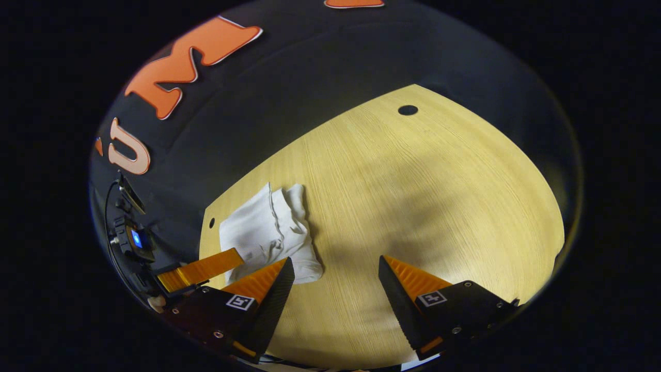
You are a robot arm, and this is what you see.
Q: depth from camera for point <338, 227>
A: about 28 cm
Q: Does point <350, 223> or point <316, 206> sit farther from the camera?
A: point <316, 206>
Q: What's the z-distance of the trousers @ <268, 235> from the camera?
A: about 31 cm
